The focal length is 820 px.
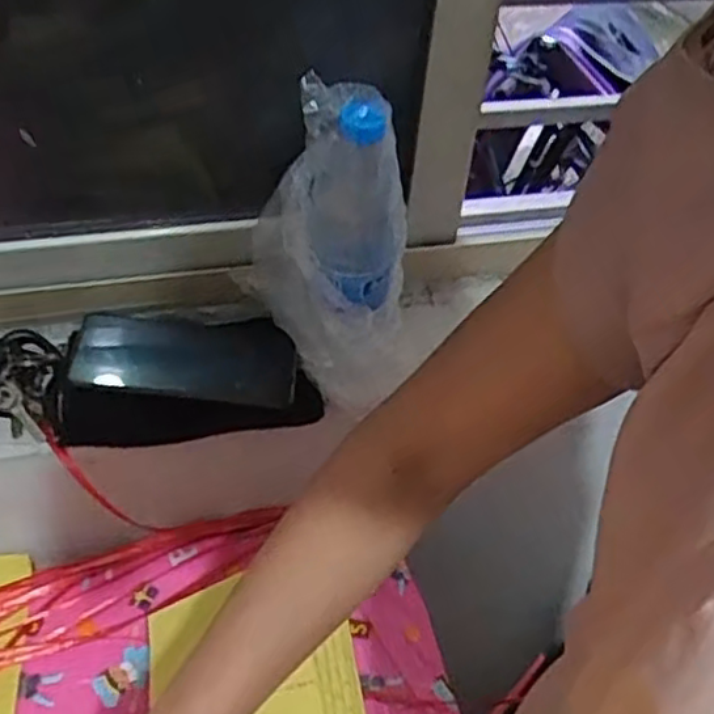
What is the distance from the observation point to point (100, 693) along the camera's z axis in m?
0.606

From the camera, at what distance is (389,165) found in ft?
1.827

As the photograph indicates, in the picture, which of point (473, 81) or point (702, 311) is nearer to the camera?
point (702, 311)

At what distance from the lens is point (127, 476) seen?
2.036ft

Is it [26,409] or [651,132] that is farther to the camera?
[26,409]

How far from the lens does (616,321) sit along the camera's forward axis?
1.090ft

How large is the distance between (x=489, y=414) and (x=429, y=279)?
1.088ft

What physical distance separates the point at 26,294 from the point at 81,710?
31.1 centimetres

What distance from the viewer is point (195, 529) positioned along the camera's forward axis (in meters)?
0.688

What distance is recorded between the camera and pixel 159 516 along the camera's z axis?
0.656 meters

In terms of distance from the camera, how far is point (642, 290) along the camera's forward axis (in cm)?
29.7

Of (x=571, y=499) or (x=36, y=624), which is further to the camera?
(x=571, y=499)

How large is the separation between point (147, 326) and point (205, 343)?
5.0cm

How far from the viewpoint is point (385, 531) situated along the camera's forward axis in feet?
1.366

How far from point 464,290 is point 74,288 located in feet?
1.079

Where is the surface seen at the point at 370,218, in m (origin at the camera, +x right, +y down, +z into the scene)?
(0.009, -0.098, 0.579)

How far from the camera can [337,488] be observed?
0.409 metres

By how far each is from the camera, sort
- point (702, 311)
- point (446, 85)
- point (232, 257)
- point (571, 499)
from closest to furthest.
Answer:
1. point (702, 311)
2. point (446, 85)
3. point (232, 257)
4. point (571, 499)

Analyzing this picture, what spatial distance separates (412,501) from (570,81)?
143.8cm

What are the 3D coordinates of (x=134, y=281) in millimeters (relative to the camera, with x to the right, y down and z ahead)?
(-176, -60, 651)

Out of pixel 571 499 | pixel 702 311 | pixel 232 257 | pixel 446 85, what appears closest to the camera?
pixel 702 311

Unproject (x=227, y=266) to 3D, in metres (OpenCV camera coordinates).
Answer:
(-0.104, -0.072, 0.660)

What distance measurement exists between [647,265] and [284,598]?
0.229 m
